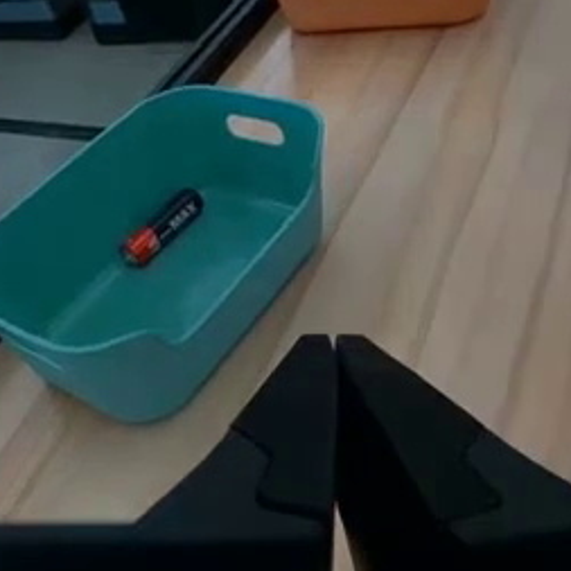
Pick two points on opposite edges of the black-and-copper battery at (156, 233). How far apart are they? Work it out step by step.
Physical size ≈ 5.0 cm
Opposite edges: (126, 260), (199, 196)
Size in the image = √((199 - 126)² + (260 - 196)²) = 97 px
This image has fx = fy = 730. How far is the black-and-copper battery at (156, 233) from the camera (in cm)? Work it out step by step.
Distance = focal length · physical size / size in the image = 730 · 5.0 / 97 = 37.6 cm
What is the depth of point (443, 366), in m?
0.277
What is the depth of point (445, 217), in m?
0.337
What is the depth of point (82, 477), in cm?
27.4
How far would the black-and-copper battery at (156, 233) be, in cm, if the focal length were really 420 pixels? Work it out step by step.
Distance = focal length · physical size / size in the image = 420 · 5.0 / 97 = 21.6 cm
